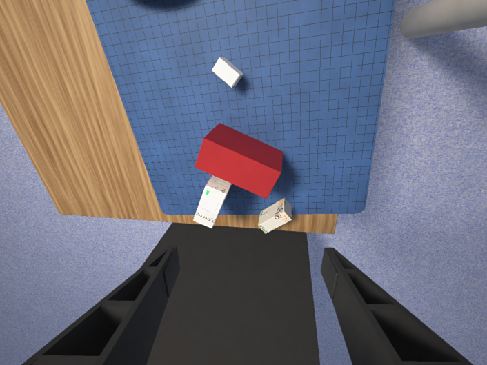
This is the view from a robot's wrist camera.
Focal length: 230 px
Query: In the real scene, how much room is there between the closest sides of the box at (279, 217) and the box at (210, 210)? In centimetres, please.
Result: 6.7 cm
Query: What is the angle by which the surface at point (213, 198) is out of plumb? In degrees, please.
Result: 90 degrees
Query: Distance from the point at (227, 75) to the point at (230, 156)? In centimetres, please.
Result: 10.1 cm
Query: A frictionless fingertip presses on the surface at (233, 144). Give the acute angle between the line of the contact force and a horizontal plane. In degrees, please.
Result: 0 degrees
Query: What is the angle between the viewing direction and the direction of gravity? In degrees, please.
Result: 30 degrees
